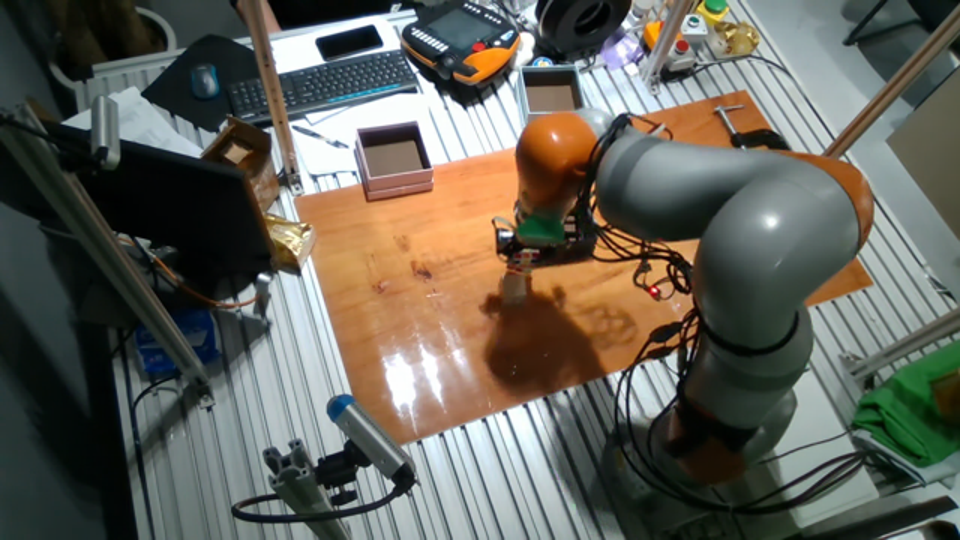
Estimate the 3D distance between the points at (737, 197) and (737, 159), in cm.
9.1
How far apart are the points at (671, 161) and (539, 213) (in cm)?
32.2
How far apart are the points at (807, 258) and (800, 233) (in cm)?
2.7
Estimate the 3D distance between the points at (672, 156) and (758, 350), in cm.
25.1
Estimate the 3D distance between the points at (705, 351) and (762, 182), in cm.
24.8
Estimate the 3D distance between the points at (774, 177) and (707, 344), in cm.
24.3
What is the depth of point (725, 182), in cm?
80.0
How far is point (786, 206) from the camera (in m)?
0.69
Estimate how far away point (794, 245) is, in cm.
67.5
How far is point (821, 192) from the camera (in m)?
0.69
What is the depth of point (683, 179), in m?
0.82
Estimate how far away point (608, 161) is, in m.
0.89
